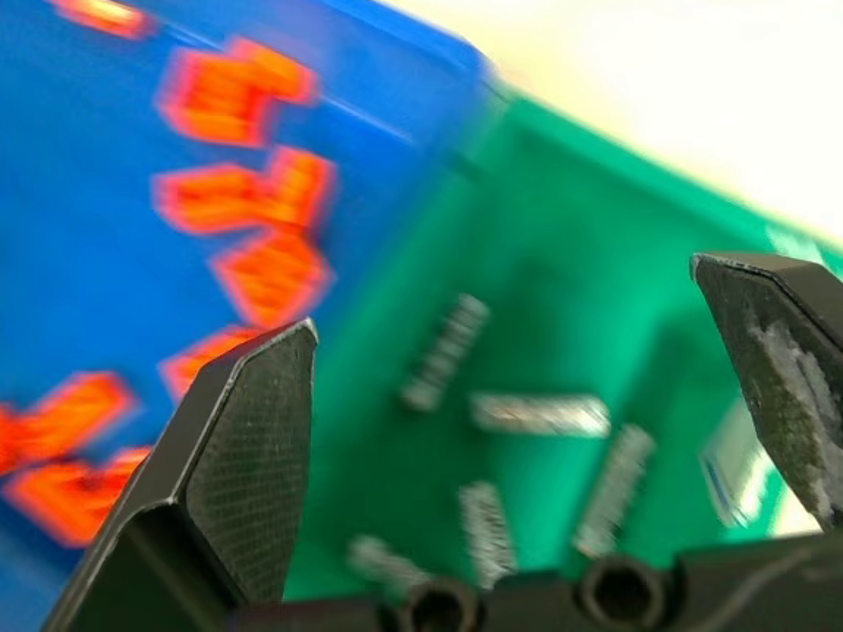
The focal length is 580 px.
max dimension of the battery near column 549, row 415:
5 centimeters
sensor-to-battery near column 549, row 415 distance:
20 centimeters
